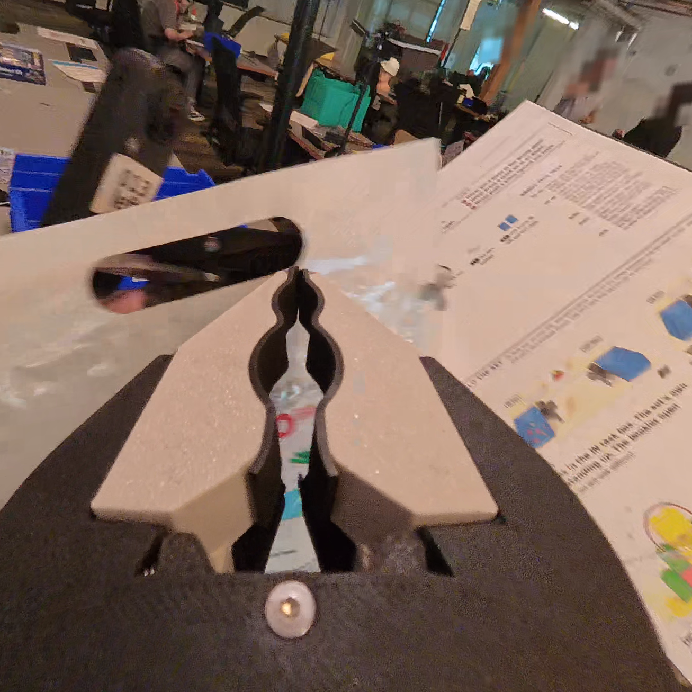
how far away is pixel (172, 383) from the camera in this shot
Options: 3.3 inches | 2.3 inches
3.3 inches
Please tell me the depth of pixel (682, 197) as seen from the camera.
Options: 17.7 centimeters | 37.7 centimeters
37.7 centimeters
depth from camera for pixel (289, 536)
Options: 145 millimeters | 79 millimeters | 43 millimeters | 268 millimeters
268 millimeters
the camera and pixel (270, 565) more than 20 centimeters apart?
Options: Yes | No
Yes
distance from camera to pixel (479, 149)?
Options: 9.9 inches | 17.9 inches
17.9 inches
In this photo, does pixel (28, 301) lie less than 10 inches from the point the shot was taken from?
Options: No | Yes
Yes
